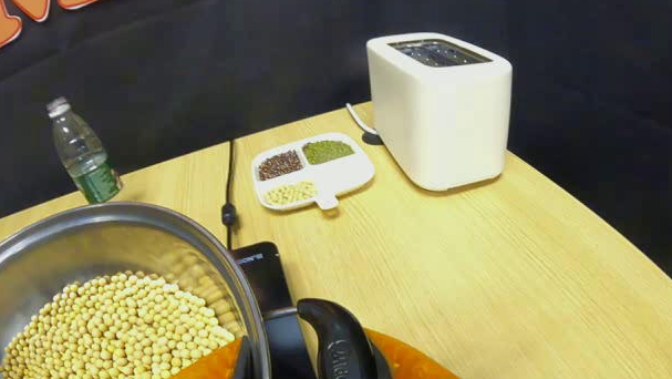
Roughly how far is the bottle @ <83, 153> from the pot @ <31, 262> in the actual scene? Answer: around 228 mm
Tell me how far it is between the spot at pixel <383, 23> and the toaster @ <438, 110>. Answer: around 441 mm
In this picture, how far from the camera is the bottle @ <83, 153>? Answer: around 370 mm
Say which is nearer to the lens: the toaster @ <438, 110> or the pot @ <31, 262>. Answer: the pot
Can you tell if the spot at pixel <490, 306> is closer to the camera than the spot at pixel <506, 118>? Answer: yes
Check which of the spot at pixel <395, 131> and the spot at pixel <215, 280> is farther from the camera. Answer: the spot at pixel <395, 131>
